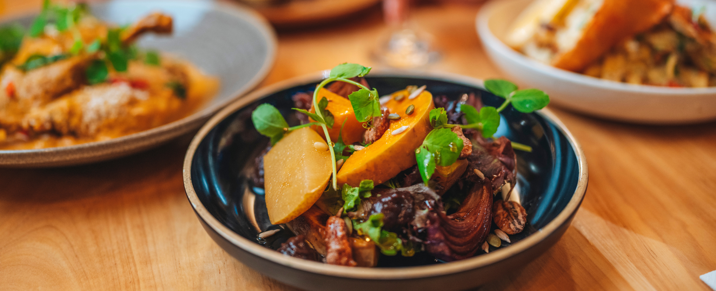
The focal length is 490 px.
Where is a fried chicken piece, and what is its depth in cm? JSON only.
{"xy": [102, 111], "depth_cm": 36.2}
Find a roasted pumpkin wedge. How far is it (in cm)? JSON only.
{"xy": [392, 143], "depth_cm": 24.8}
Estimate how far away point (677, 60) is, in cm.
40.1
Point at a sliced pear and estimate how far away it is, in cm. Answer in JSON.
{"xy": [296, 174], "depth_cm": 25.5}
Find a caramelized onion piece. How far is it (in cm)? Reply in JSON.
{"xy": [460, 226], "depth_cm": 24.2}
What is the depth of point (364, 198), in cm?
24.8
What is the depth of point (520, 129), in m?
0.31
